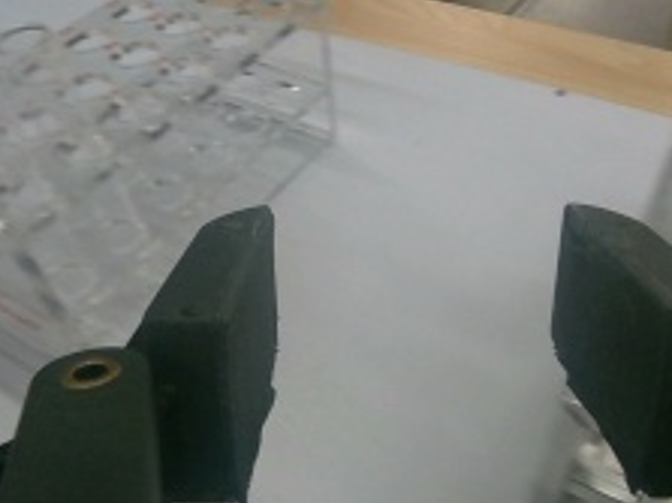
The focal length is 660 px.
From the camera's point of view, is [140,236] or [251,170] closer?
[140,236]

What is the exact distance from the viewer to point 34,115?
0.219 meters

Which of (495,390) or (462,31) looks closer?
(495,390)

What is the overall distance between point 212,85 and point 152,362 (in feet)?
0.546

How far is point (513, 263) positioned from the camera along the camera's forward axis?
25.1 centimetres

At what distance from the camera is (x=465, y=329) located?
0.231 m

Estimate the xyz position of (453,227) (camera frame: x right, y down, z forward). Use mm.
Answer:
(49, -10, 267)

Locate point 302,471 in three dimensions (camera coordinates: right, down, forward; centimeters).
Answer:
(-1.0, 6.7, 19.9)

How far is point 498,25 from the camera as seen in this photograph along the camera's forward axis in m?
0.419

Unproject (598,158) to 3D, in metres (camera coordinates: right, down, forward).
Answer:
(0.118, -0.042, 0.290)

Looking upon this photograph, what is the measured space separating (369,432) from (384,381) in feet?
0.064

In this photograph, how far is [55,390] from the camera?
0.226ft

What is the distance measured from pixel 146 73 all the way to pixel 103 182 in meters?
0.052

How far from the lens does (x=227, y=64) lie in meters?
0.233

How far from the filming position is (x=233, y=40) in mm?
247

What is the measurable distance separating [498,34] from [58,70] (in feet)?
0.906

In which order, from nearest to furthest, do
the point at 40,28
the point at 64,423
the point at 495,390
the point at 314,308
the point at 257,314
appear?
the point at 64,423, the point at 257,314, the point at 495,390, the point at 314,308, the point at 40,28

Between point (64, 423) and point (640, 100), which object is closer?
point (64, 423)

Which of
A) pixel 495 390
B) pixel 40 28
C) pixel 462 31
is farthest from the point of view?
pixel 462 31

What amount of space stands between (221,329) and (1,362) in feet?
0.646

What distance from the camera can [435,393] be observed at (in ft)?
0.705

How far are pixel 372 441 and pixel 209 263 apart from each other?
0.134 m

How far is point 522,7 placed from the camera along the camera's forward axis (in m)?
1.830
